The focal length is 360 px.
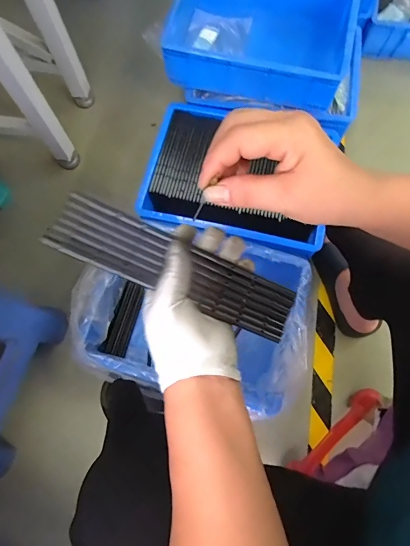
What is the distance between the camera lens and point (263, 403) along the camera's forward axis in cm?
66.3

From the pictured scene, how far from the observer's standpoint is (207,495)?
0.809 ft

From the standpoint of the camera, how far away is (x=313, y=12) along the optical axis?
937mm

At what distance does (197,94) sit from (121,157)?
279mm

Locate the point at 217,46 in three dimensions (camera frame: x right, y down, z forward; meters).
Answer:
(0.032, -0.581, 0.919)

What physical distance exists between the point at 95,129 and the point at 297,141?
93.7 cm

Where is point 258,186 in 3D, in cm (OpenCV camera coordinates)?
(3.7, -6.0, 24.9)

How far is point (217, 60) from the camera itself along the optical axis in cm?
78.3

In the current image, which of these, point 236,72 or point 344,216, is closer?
point 344,216

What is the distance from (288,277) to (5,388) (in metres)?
0.57

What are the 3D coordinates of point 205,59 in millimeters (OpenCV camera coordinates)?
(1, -472, 791)

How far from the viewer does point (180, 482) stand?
0.26m

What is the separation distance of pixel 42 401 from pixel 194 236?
25.10 inches

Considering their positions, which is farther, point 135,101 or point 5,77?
point 135,101

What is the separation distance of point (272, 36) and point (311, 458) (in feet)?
3.45

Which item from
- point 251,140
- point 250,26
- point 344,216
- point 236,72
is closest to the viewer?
point 251,140

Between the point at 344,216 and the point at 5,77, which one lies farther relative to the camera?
the point at 5,77

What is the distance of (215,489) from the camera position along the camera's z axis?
24.4 cm

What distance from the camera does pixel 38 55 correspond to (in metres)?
0.85

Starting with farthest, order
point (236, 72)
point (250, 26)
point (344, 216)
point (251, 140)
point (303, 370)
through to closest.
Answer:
point (250, 26)
point (236, 72)
point (303, 370)
point (344, 216)
point (251, 140)

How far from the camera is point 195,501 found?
0.25 m

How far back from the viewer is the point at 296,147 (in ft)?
0.77

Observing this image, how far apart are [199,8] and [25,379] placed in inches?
41.40
